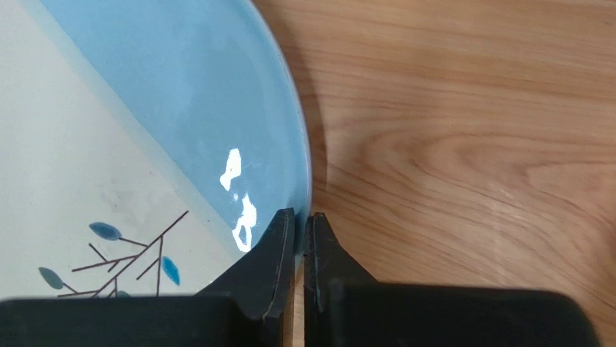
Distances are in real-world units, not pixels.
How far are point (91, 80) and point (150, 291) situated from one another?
8.9cm

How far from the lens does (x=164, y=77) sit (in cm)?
15.8

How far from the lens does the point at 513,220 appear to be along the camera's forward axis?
14.6cm

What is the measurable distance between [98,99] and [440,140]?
5.21 inches

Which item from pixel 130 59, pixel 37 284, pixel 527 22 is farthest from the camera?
pixel 37 284

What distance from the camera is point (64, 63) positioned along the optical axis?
0.164 meters

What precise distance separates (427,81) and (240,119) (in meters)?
0.069

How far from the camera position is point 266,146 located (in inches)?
6.07

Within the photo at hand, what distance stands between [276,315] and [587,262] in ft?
0.419

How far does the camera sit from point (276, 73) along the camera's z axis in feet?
0.493

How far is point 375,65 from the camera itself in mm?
148

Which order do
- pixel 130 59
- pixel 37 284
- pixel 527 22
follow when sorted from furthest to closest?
1. pixel 37 284
2. pixel 130 59
3. pixel 527 22

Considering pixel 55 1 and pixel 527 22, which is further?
pixel 55 1

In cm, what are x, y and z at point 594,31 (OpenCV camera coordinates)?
(9.2, -4.6, 13.5)

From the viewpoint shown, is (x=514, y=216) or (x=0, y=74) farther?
(x=0, y=74)

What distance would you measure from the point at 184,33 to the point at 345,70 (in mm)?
61

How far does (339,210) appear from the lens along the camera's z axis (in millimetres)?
157

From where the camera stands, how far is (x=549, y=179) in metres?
0.143

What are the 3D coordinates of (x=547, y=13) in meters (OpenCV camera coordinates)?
(0.078, -0.052, 0.137)

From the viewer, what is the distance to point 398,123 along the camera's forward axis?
0.491ft

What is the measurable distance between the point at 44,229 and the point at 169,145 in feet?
0.233

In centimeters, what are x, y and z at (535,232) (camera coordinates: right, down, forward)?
(7.9, 2.1, 14.6)
